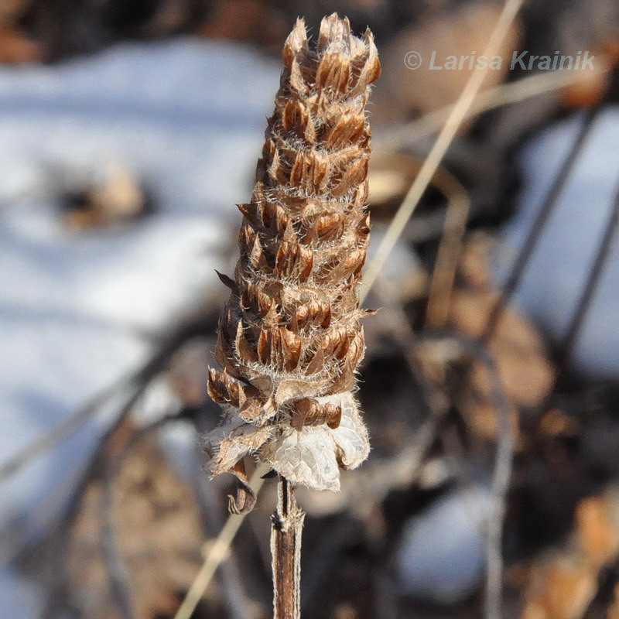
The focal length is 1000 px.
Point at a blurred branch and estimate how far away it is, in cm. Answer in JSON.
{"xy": [540, 222], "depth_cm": 13.6}
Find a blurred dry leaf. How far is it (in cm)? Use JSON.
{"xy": [503, 347], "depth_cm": 16.3}
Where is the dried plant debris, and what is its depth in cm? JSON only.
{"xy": [300, 274], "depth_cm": 8.2}
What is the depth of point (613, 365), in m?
0.158
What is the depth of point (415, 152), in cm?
18.2
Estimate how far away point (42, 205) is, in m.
0.196
